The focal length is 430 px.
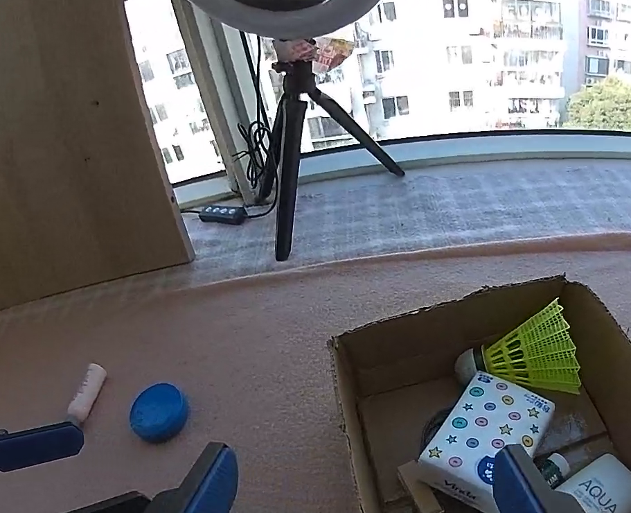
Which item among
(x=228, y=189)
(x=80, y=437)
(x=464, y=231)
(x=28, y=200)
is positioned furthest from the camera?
(x=228, y=189)

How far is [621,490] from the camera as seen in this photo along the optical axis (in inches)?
6.33

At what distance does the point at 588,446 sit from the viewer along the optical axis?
0.675 feet

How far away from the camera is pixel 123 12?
0.358m

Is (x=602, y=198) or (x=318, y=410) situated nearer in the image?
(x=318, y=410)

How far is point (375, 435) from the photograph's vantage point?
0.253 m

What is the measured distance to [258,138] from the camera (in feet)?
1.571

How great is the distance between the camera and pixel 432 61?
1.620ft

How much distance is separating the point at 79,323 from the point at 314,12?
1.333 feet

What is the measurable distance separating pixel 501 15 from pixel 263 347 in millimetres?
481

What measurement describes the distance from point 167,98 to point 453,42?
370mm

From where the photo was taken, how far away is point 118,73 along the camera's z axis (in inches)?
15.00

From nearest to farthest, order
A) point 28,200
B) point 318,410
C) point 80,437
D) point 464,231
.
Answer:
1. point 80,437
2. point 318,410
3. point 464,231
4. point 28,200

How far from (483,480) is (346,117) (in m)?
0.379

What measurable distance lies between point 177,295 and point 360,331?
0.810ft

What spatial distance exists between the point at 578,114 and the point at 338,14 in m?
0.398

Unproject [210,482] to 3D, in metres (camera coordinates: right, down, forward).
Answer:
(-0.026, 0.052, 0.089)

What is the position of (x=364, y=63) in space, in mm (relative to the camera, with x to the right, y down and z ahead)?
(55, -248, 505)

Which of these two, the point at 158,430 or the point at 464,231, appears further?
the point at 464,231

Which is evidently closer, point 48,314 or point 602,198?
point 602,198

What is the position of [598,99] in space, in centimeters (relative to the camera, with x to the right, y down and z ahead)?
(38.4, -24.4, 48.1)

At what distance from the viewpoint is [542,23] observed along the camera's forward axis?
438 millimetres

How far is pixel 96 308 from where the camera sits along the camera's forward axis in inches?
18.06
